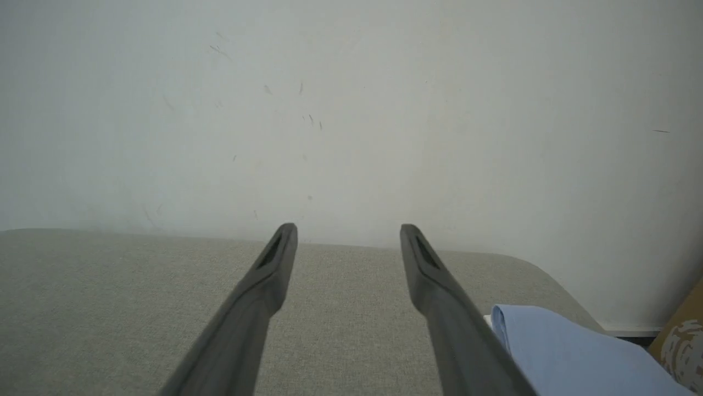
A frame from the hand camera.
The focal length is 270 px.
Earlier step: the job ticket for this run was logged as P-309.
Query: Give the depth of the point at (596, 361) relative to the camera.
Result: 242 millimeters
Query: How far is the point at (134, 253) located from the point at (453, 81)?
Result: 605 millimeters
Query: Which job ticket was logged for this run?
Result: P-309
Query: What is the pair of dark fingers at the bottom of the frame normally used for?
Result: They're gripper fingers, used for grasping and holding objects.
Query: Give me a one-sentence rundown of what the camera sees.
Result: Two dark gripper fingers point out over a grey-beige surface against a scuffed pale wall, with a light-blue cloth-like item and part of a brown printed object at the lower right.
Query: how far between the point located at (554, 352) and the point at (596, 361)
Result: 40 millimeters
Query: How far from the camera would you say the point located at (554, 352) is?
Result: 247 millimeters
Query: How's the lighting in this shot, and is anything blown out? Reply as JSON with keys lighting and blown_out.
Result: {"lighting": "dim", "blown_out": false}
